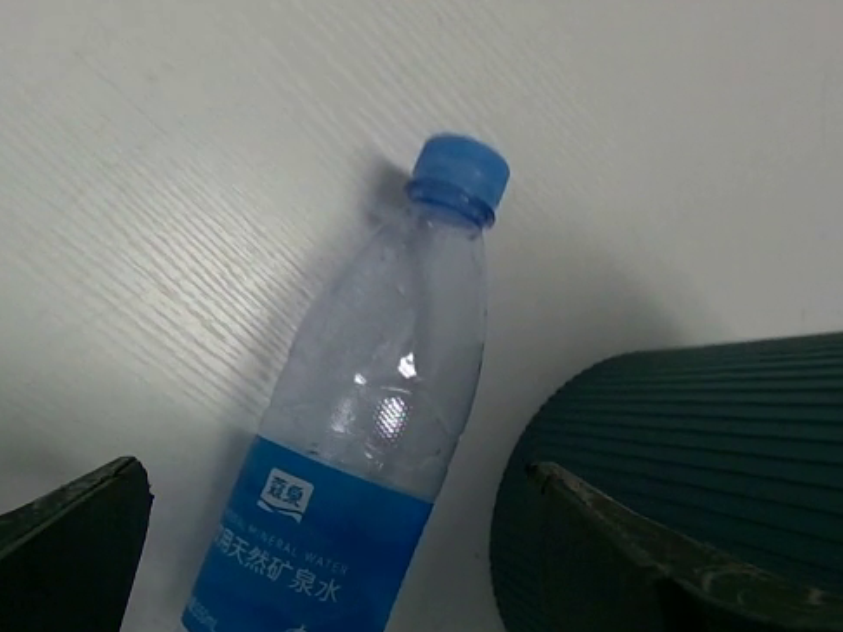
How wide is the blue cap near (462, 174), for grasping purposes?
about 30 mm
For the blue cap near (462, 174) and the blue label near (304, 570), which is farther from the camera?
the blue cap
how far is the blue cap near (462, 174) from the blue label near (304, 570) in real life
about 135 mm
